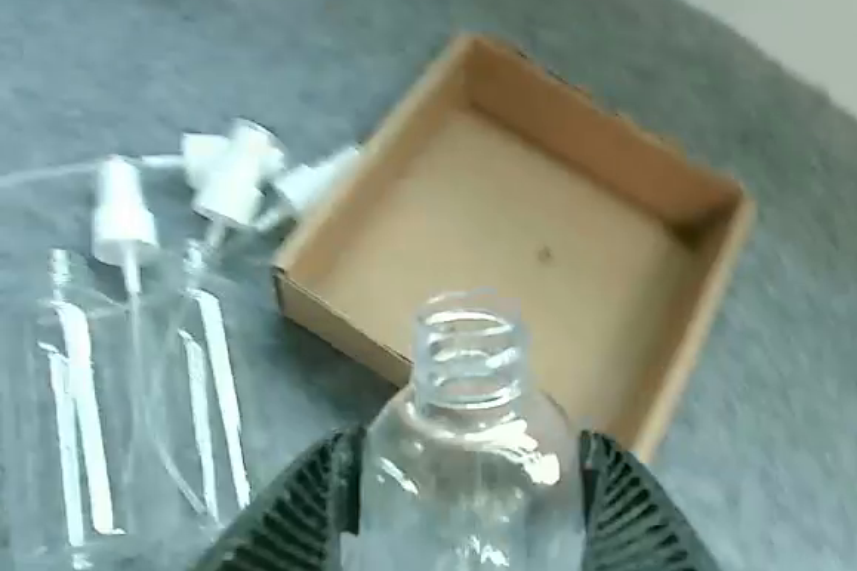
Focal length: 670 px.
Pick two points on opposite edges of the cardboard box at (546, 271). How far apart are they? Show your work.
Actual size ≈ 15.4 cm
Edge pixels: (362, 160), (694, 361)
Size in the image = √((694 - 362)² + (361 - 160)²) = 388 px
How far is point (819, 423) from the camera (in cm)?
31.1
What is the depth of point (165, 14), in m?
0.324
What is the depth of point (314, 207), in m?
0.280
